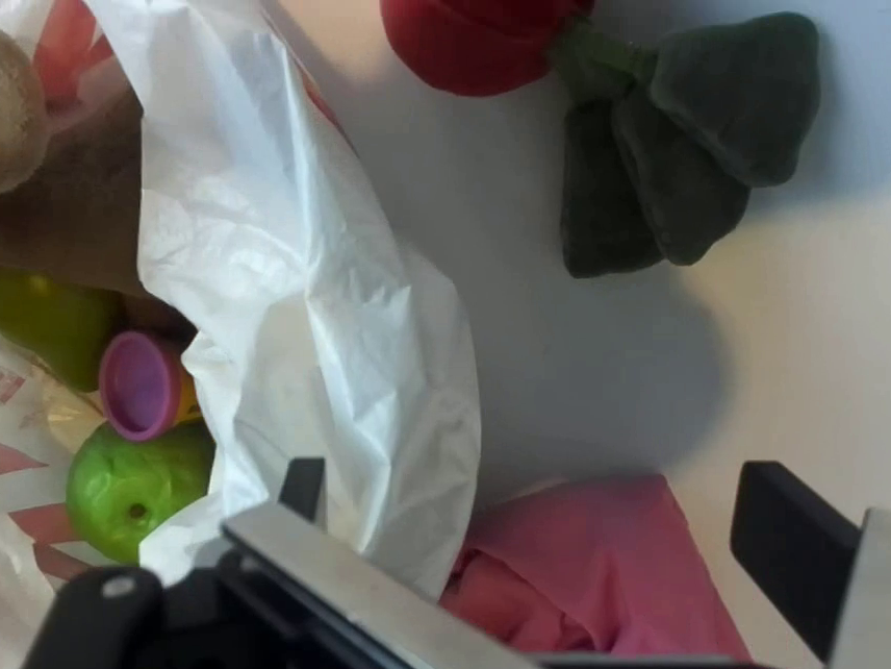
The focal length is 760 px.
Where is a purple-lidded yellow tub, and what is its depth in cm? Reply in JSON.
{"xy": [138, 387], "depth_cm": 35.4}
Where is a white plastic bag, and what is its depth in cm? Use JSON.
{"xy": [303, 272], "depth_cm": 21.5}
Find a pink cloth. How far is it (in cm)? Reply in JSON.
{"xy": [605, 564], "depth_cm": 35.8}
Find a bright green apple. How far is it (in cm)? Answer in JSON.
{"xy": [136, 490], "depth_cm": 36.0}
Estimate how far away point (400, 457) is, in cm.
20.6
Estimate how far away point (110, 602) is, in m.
0.097
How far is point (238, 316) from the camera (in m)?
0.228
